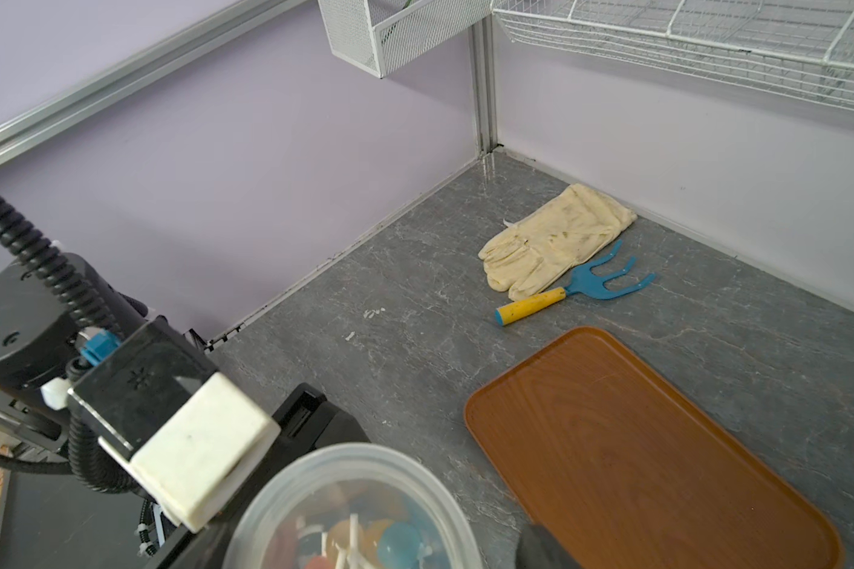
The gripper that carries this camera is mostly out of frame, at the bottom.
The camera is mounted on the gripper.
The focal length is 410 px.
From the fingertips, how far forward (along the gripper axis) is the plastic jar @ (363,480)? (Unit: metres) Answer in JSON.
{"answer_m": 0.014}
